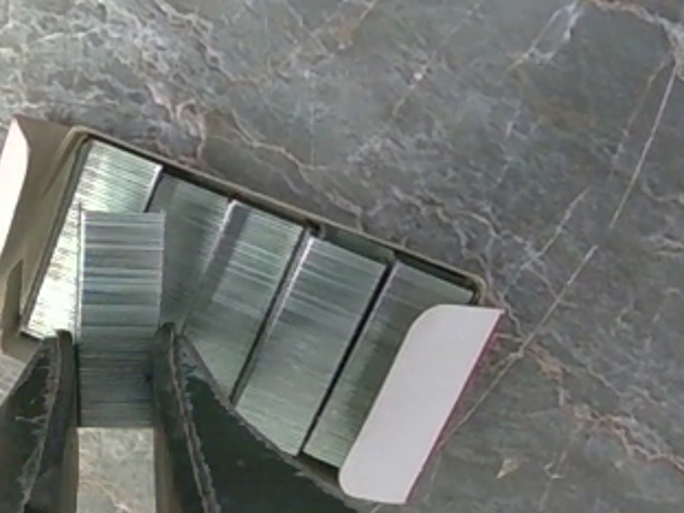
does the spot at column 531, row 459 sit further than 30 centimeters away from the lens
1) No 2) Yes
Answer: 1
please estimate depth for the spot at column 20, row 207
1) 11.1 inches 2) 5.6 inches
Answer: 2
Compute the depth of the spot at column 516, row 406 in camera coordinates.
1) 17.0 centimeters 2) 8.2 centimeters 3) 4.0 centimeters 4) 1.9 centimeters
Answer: 1
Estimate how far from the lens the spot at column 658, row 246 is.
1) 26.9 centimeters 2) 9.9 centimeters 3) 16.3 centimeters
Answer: 3
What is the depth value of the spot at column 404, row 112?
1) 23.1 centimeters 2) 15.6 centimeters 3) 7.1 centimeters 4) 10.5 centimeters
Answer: 2
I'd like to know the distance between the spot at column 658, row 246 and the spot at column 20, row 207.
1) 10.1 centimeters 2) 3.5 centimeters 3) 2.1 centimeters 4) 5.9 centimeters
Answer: 1
